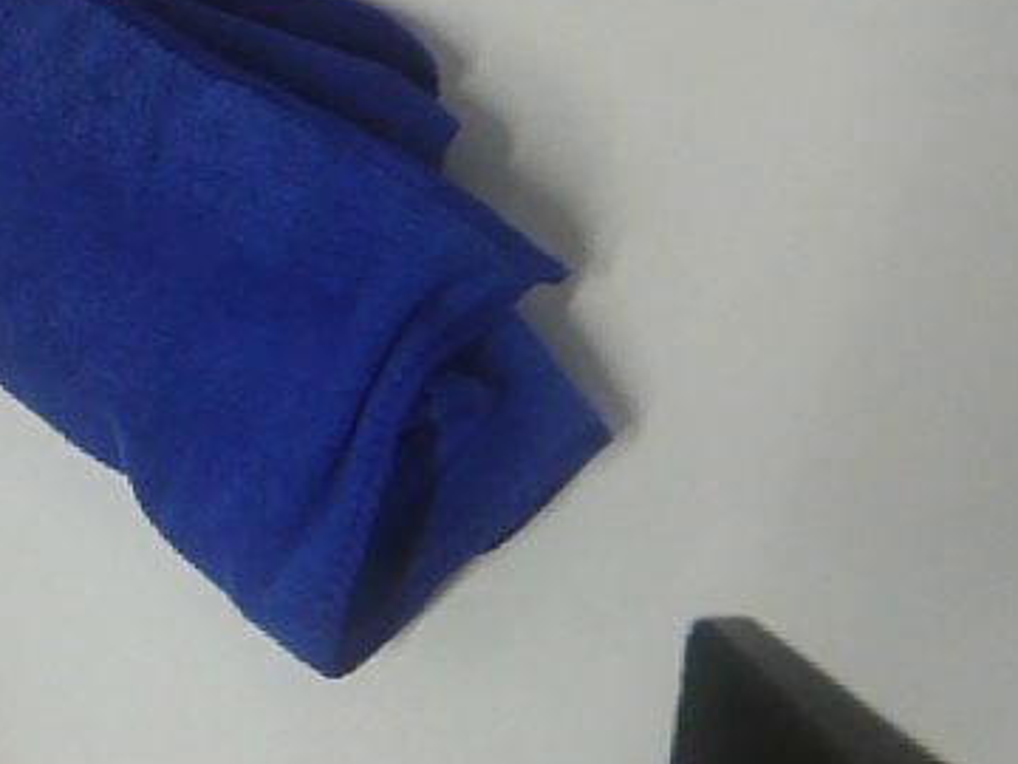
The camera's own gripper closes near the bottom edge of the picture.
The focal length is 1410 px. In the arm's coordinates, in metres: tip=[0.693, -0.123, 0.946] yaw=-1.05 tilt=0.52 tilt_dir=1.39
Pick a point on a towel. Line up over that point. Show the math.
Towel: pixel (131, 157)
Going straight down, the gripper lands at: (669, 479)
Error right in the picture ~ -0.103 m
Error up in the picture ~ 0.068 m
Picture right, in the arm's axes = (cos(yaw), sin(yaw)) = (cos(-1.05), sin(-1.05)) = (0.498, -0.867)
Picture up, in the arm's axes = (-sin(yaw), cos(yaw)) = (0.867, 0.498)
Move = error right * picture right + error up * picture up = -0.103 * (0.498, -0.867) + 0.068 * (0.867, 0.498) = (0.008, 0.123) m
New position = tip + move = (0.693, -0.123) + (0.008, 0.123) = (0.701, 0.000) m
Distance to move = sqrt(0.008**2 + 0.123**2) = 0.123 m
Lined up to begin with (within 0.02 m)? 0.123 >= 0.02, so no
